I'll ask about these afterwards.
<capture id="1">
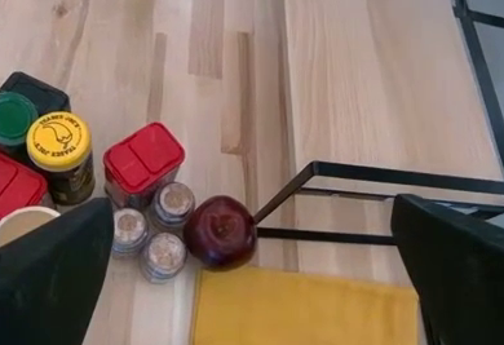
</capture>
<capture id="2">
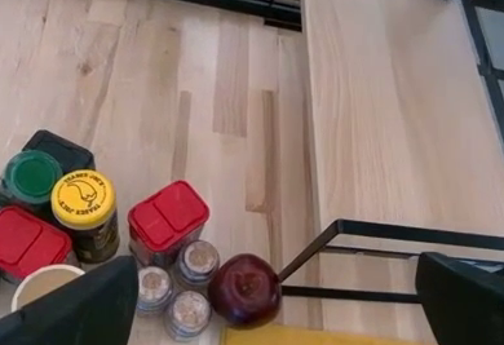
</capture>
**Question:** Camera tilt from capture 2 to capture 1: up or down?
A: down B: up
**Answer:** A: down

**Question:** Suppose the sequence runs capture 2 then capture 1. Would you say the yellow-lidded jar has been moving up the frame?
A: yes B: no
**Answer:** A: yes

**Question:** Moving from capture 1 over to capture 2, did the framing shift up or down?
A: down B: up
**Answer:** B: up

